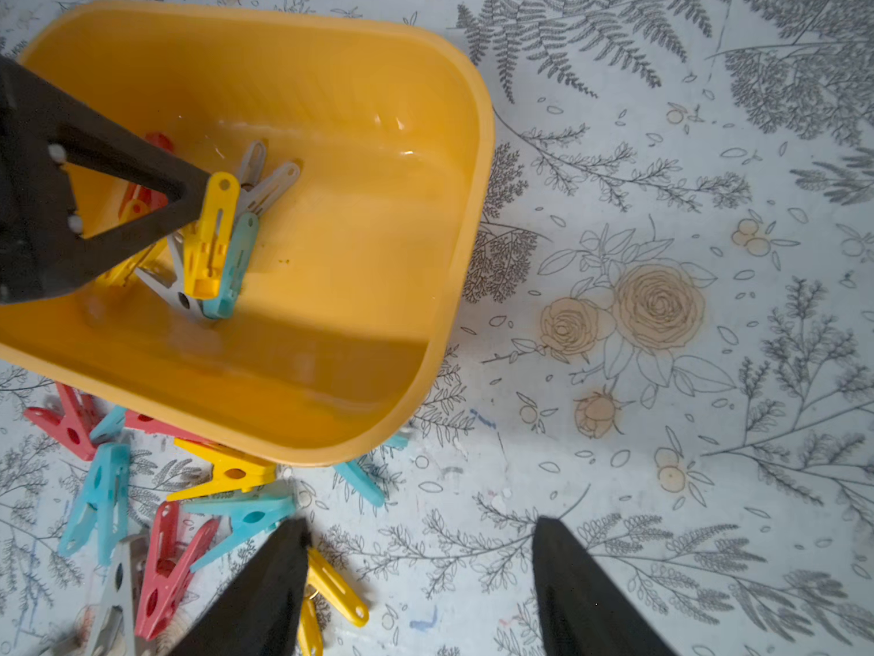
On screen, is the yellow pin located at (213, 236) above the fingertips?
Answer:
Yes
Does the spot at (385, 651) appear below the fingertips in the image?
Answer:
Yes
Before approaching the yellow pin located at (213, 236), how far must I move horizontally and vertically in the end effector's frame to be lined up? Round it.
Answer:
Left 11 centimeters, up 3 centimeters
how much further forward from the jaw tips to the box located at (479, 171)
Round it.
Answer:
Roughly 9 centimeters
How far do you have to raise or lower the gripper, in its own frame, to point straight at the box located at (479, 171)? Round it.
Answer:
Up 7 centimeters
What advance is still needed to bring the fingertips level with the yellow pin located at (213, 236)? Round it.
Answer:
Roughly 14 centimeters
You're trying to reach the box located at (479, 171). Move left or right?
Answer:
Right
